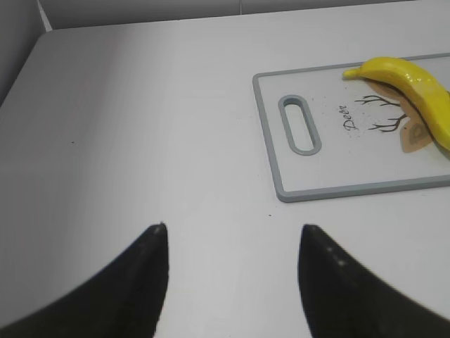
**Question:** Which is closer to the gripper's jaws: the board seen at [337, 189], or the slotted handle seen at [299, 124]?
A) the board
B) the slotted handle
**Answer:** A

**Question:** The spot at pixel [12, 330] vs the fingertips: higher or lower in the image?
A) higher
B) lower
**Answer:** B

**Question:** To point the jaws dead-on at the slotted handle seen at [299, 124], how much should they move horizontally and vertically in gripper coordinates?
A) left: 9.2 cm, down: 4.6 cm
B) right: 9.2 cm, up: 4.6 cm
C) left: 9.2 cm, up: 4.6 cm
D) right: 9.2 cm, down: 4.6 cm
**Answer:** D

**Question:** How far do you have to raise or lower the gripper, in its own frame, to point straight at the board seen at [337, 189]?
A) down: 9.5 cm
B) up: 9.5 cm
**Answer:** A

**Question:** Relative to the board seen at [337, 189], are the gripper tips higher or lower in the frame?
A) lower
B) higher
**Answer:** A

